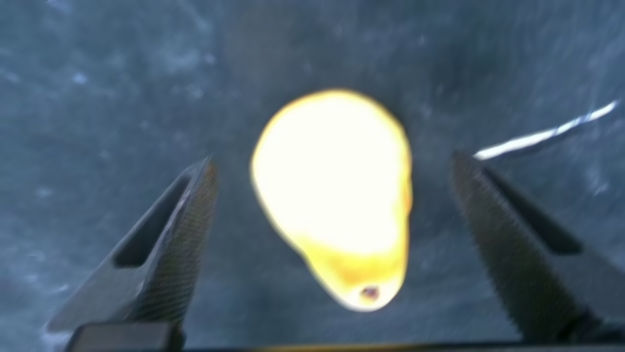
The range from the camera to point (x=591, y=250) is 74 mm.
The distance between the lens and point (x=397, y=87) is 149 mm.
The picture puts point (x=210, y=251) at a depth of 191 mm.
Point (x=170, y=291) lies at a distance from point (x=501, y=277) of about 92 mm.
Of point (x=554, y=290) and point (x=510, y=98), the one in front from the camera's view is point (x=554, y=290).
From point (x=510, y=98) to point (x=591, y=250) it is 99 mm.
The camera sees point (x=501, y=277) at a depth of 88 mm.
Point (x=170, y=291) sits 85 mm from the camera.
